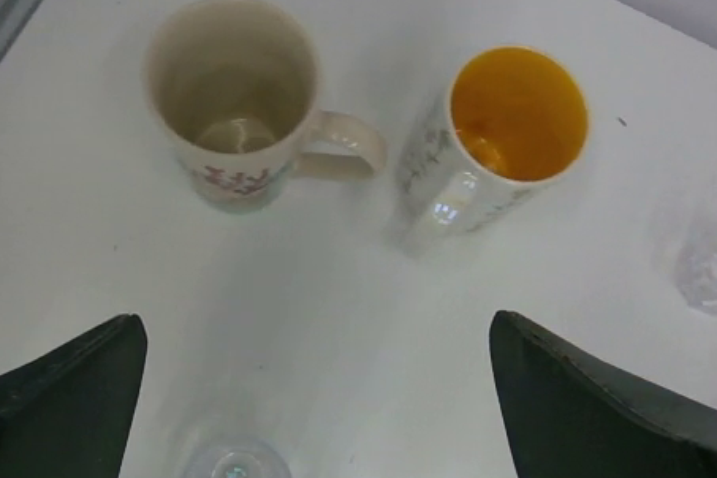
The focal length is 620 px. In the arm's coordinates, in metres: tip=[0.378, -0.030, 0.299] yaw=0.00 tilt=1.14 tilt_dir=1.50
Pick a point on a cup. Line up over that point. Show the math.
Cup: pixel (231, 73)
Where the gripper would land: (262, 384)
Offset right in the picture ≈ -0.027 m
Offset up in the picture ≈ 0.186 m
Picture right, in the arm's axes = (cos(yaw), sin(yaw)) = (cos(0.00), sin(0.00)) = (1.000, 0.000)
Picture up, in the arm's axes = (-sin(yaw), cos(yaw)) = (0.000, 1.000)
Move = offset right × picture right + offset up × picture up = -0.027 × (1.000, 0.000) + 0.186 × (0.000, 1.000) = (-0.027, 0.186) m
Goal = tip + move = (0.378, -0.030) + (-0.027, 0.186) = (0.351, 0.156) m
Distance to move = √((-0.027)² + 0.186²) = 0.188 m
Already lined up (within 0.02 m)? 0.188 ≥ 0.02, so no
